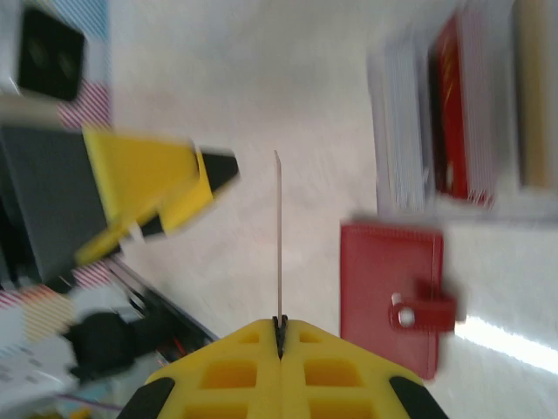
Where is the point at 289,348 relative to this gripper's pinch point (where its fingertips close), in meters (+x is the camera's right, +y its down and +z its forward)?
(0.002, -0.005, -0.019)

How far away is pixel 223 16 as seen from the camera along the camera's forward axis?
373 millimetres

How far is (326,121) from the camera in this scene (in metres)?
0.29

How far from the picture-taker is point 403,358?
0.815 ft

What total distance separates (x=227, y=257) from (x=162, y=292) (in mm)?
212

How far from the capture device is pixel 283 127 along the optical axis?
1.060 ft

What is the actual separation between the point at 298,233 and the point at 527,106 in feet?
0.64

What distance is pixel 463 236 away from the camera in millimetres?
216

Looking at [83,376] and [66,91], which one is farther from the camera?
[83,376]

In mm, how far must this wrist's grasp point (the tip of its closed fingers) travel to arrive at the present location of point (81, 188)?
86

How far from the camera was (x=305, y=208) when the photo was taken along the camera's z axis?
0.31 meters

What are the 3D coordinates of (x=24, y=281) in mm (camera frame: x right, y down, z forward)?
(-97, 27, 132)

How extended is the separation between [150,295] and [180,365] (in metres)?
0.56

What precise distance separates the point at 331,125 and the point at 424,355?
18.6 cm

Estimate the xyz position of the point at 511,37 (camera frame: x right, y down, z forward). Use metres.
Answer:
(0.131, -0.095, 0.187)

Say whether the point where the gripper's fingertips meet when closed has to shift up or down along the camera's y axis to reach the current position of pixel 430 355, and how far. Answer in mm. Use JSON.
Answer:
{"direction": "down", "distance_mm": 64}

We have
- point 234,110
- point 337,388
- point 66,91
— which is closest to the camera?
point 337,388

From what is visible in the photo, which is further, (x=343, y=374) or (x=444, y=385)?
(x=444, y=385)

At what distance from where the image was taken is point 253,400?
0.06 meters

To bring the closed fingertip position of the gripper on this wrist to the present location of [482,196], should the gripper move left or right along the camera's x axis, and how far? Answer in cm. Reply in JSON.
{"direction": "right", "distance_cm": 9.2}

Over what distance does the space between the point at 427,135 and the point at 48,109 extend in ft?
0.65

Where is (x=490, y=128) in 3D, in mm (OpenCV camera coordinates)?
(95, -36, 150)

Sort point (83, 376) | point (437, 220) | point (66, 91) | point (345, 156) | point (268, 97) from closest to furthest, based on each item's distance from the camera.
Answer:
point (66, 91), point (437, 220), point (345, 156), point (268, 97), point (83, 376)

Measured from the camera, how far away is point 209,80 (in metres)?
0.41

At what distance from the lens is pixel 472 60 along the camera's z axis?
14.9 centimetres

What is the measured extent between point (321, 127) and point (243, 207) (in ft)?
0.44

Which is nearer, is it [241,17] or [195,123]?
[241,17]
